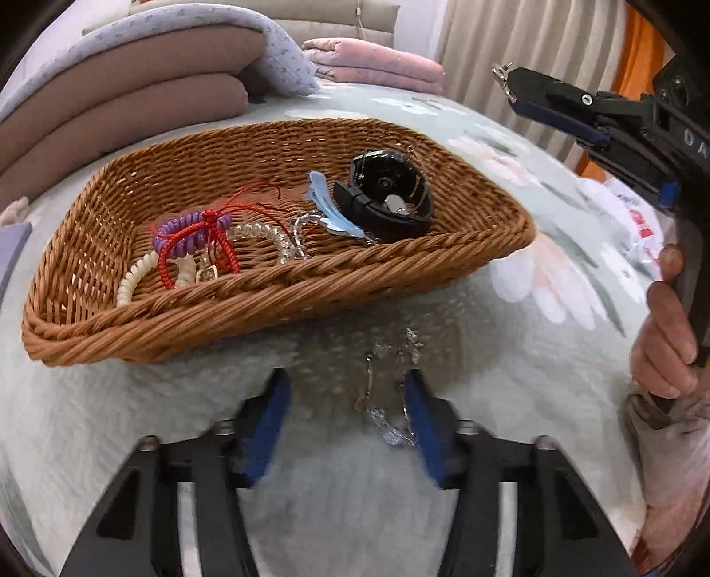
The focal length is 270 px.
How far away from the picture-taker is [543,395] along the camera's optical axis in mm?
140

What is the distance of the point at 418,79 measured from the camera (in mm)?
961

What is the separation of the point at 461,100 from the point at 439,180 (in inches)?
77.03

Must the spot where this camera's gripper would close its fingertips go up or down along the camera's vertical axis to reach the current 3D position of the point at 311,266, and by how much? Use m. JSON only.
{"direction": "up", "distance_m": 0.047}

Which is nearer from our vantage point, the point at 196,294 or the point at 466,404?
the point at 196,294

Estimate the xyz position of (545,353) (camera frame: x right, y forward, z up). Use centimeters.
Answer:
(14.2, 16.0, -3.6)

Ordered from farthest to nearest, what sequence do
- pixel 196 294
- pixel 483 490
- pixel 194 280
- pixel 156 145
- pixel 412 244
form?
pixel 156 145 → pixel 194 280 → pixel 412 244 → pixel 196 294 → pixel 483 490

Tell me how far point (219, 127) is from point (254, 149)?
0.907 ft

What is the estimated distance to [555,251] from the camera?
0.25m

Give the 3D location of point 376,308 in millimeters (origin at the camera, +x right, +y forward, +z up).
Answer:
(15, 163, -2)

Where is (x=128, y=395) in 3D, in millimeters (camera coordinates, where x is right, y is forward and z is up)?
(-117, 104, -48)

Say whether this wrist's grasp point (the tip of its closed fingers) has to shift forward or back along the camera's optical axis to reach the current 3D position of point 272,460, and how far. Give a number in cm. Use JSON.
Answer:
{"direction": "back", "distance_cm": 2.7}

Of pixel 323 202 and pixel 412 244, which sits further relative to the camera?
pixel 323 202

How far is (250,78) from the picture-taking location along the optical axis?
0.46m

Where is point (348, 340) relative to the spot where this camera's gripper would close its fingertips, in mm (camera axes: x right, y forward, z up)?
(-1, 17, 15)

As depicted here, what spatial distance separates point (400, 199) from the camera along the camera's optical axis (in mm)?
186

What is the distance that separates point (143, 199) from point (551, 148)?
5.962 ft

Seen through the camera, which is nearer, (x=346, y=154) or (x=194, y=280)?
(x=194, y=280)

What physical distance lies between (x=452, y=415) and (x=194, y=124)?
0.57 metres

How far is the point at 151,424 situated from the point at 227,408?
0.143ft

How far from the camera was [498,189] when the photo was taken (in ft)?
0.54

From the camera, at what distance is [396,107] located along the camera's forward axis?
1.949ft

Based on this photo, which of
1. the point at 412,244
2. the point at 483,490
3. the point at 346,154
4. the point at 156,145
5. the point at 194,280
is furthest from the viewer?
the point at 346,154

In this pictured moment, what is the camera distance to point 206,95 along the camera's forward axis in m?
0.34

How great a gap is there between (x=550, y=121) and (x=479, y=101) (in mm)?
1910

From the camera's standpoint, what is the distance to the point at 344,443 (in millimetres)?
113

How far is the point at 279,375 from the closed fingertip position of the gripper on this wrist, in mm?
38
